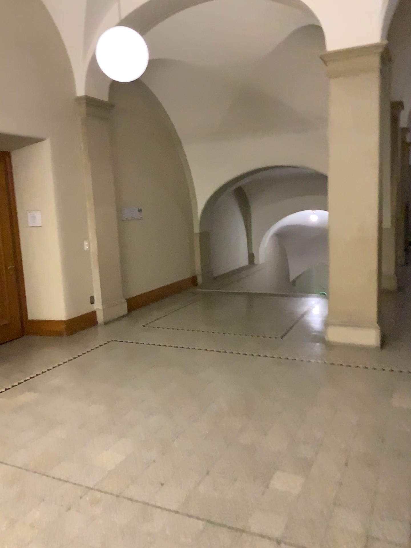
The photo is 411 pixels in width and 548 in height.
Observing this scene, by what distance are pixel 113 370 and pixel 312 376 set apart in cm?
203

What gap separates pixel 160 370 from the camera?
472cm

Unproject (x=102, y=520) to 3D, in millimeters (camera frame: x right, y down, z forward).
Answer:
(-561, 1390, 2500)

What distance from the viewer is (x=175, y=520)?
2475 mm

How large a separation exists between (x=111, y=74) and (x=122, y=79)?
11 cm

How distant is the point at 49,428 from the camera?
3.57m

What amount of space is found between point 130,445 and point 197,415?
0.63 meters

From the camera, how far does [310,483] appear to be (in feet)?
8.96

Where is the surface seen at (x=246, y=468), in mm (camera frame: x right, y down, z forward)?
(268, 1292, 2920)

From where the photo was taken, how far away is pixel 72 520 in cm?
251

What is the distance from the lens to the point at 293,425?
344cm

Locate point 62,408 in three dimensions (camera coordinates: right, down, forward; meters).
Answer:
(-1.22, 1.21, 3.90)

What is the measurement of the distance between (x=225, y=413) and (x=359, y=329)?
203 centimetres

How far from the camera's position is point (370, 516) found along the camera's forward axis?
244 cm

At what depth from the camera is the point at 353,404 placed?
373 cm

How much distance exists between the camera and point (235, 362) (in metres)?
4.87
